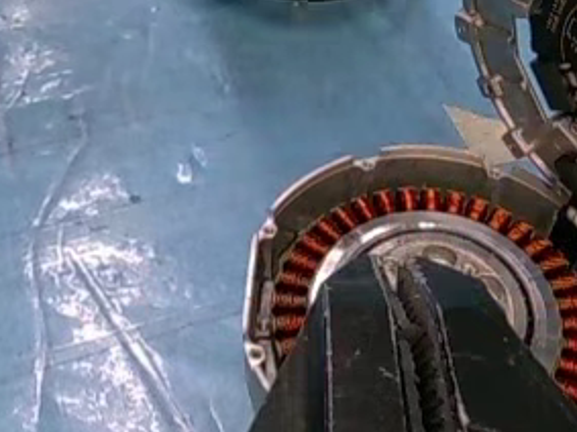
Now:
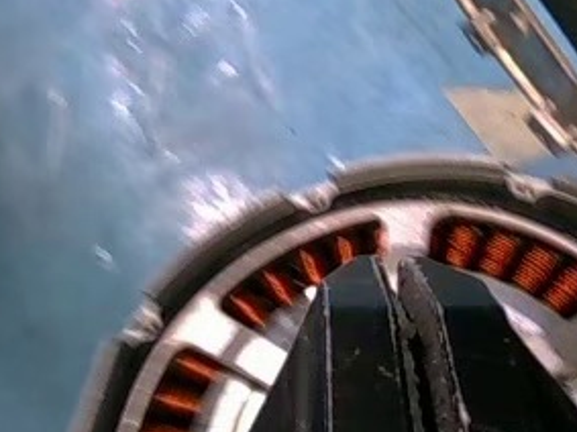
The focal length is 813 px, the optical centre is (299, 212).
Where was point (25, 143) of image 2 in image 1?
[85, 40]
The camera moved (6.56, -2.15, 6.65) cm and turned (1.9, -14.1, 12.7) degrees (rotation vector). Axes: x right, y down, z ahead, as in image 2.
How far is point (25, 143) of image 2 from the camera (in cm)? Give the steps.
Match in image 1: (85, 40)
Lens distortion: small
Corrected for the turn = (85, 40) rotated by (-1.9, 14.1, -12.7) degrees = (261, 101)
Disparity in x = 261 - 25 = 236 px
Pixels from centre = 261 - 299 = -38 px
Depth = (focal length * move right - pixels from centre * move ahead) / disparity = (813 * 6.56 - (-38) * 6.65) / 236 = (5333.28 - (-252.7)) / 236 = 5585.98 / 236 = 23.7 cm
